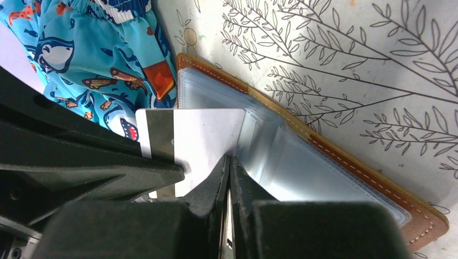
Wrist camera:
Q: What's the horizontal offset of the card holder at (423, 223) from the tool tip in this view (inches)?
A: 2.8in right.
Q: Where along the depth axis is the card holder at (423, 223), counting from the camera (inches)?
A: 3.3in.
